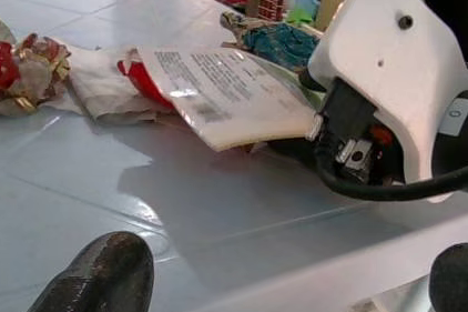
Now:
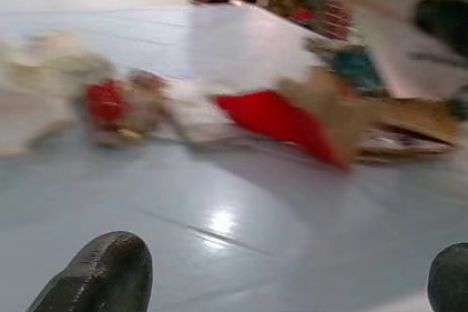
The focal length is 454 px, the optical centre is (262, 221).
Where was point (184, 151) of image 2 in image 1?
[84, 124]
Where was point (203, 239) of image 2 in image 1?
[95, 214]
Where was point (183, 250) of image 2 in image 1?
[72, 225]
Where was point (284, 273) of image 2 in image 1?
[177, 249]
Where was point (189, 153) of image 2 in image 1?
[89, 127]
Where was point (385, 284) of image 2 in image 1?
[278, 260]
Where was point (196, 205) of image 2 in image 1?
[92, 180]
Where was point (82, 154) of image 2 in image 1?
out of view
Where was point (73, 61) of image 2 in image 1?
out of view
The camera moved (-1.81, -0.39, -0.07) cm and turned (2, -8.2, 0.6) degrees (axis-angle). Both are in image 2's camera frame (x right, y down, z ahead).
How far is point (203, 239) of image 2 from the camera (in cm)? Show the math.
Match in image 1: (95, 214)
Lens distortion: small
With the camera's turn undone = (95, 214) rotated by (-2, 8.2, -0.6) degrees = (166, 231)
Shift in x = 166 - 203 = -37 px
Pixels from centre = 166 - 262 = -96 px
Depth = (focal length × move right - pixels from centre × move ahead) / shift = (454 × (-1.81) - (-96) × (-0.07)) / (-37) = (-821.74 - 6.72) / (-37) = -828.46 / (-37) = 22.4 cm
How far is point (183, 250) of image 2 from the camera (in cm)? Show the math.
Match in image 1: (72, 225)
Lens distortion: small
With the camera's turn undone = (72, 225) rotated by (-2, 8.2, -0.6) degrees = (145, 242)
Shift in x = 145 - 183 = -38 px
Pixels from centre = 145 - 262 = -117 px
Depth = (focal length × move right - pixels from centre × move ahead) / shift = (454 × (-1.81) - (-117) × (-0.07)) / (-38) = (-821.74 - 8.19) / (-38) = -829.93 / (-38) = 21.8 cm
